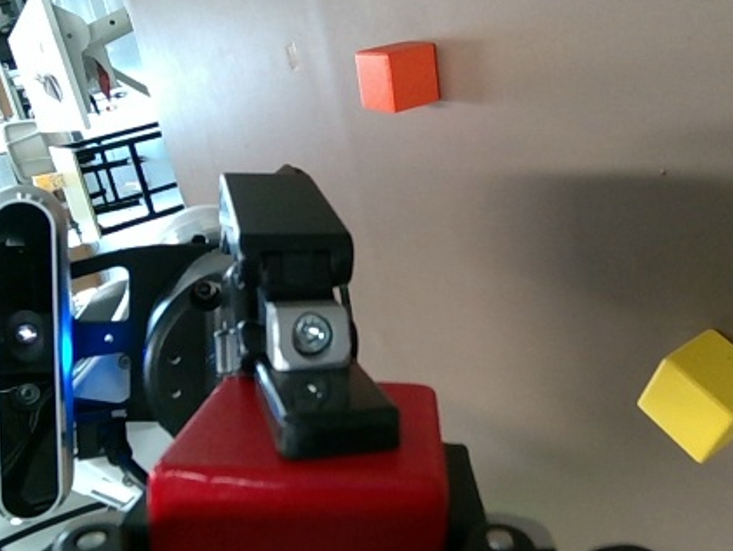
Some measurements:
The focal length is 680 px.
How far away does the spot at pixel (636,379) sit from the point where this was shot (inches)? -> Roughly 19.1 inches from the viewpoint.
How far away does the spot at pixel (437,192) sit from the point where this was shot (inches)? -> Roughly 24.3 inches from the viewpoint.
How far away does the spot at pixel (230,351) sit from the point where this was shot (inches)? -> Roughly 6.4 inches from the viewpoint.
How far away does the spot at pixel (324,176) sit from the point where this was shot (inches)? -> Roughly 31.7 inches from the viewpoint.
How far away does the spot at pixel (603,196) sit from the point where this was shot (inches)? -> Roughly 17.8 inches from the viewpoint.
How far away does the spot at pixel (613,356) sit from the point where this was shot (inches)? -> Roughly 19.6 inches from the viewpoint.
